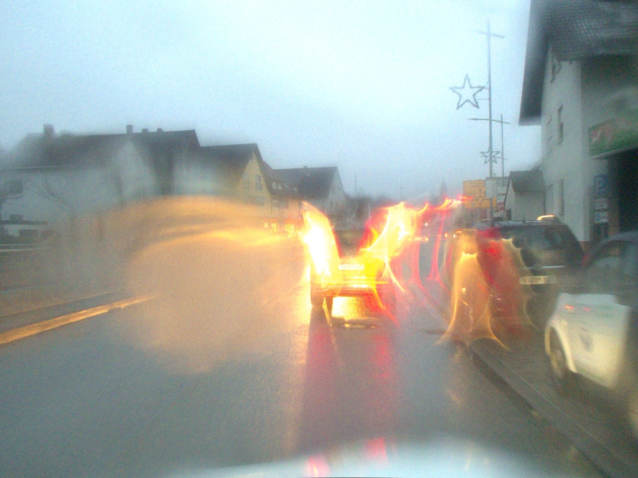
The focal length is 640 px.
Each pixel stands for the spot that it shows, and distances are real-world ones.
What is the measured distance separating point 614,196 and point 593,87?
9786 mm

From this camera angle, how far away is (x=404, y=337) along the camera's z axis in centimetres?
972

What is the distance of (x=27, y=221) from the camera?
180 ft

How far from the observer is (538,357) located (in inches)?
333

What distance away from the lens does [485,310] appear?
29.5 ft

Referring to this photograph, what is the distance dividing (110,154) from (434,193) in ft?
102

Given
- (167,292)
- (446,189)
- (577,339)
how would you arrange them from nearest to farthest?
(577,339)
(167,292)
(446,189)

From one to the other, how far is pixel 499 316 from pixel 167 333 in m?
5.00

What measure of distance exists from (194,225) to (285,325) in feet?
212

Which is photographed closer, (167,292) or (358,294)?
(358,294)

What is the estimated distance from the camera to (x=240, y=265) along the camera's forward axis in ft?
89.0

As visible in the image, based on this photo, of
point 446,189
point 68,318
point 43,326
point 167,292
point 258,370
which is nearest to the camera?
point 258,370

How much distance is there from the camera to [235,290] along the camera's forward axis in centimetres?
1697

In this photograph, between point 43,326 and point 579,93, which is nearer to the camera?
point 43,326

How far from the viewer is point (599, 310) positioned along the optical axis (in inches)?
202

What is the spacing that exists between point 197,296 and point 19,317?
5.25 metres

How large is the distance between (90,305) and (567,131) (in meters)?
19.0

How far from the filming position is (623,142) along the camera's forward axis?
12005 mm

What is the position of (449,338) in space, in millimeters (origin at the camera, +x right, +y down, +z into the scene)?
(1974, 1432, 9633)

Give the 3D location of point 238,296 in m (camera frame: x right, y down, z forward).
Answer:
(-1.96, 1.34, 15.78)

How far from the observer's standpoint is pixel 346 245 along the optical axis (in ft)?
41.4

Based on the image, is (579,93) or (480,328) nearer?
(480,328)

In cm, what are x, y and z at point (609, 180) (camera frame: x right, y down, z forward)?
(597, -115, 1298)
